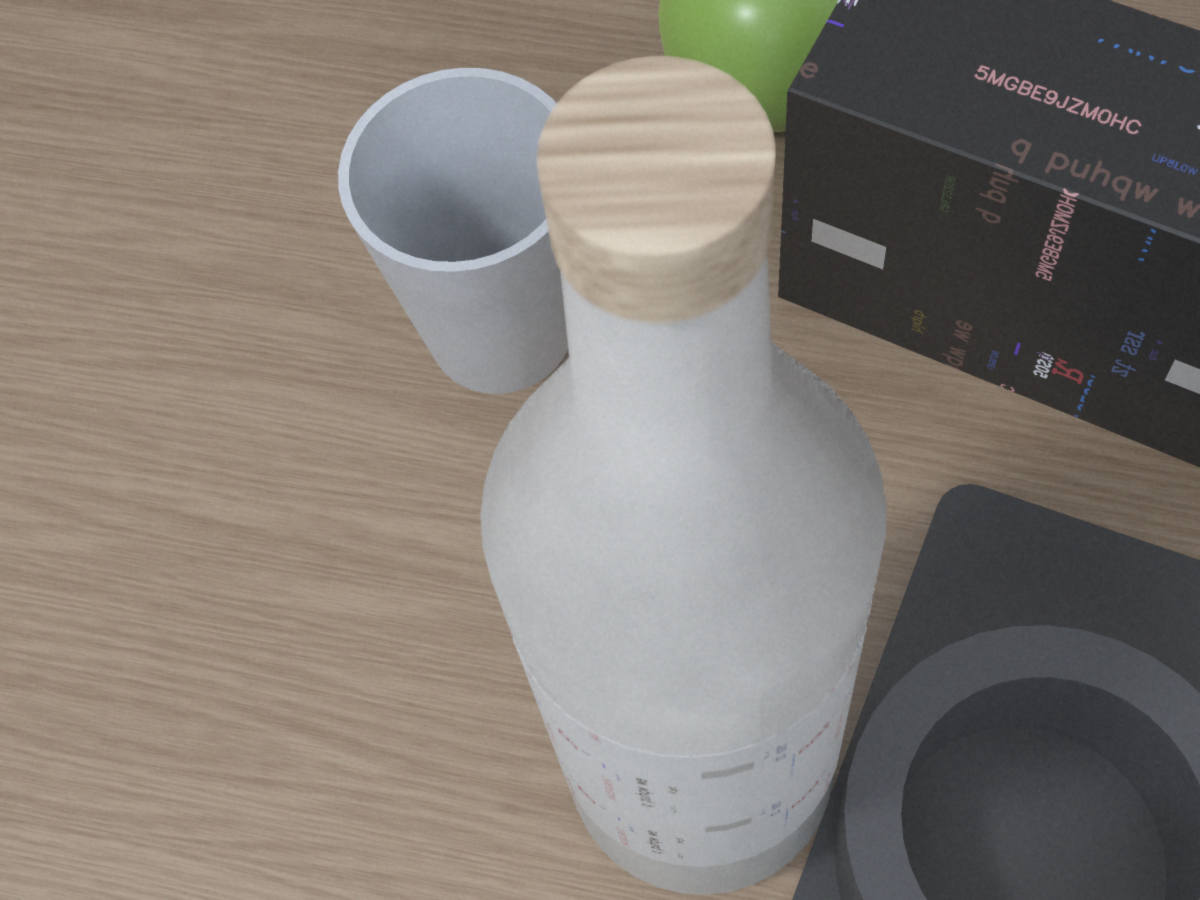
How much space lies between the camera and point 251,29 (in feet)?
2.002

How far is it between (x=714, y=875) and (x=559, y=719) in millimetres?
116

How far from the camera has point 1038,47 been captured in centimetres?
44.7

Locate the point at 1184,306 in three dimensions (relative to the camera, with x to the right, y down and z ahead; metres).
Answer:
(0.154, -0.038, 0.445)

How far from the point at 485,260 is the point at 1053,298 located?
159 millimetres

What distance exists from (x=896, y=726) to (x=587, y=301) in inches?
9.52

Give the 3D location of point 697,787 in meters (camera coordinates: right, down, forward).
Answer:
(0.021, 0.071, 0.356)

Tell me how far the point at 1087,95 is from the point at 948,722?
16.9cm

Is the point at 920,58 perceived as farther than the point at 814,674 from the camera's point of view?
Yes

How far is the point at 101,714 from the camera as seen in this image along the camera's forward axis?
0.505 meters

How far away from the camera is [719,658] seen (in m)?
0.292

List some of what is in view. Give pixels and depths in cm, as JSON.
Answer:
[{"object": "cup", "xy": [462, 204], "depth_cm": 52.6}]

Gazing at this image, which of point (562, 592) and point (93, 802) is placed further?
point (93, 802)

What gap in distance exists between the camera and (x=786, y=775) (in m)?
0.370

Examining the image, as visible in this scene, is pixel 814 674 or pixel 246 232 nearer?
pixel 814 674

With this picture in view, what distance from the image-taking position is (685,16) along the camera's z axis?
1.743 ft

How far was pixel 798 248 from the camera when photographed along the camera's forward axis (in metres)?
0.515

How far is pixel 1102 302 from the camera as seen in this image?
462mm
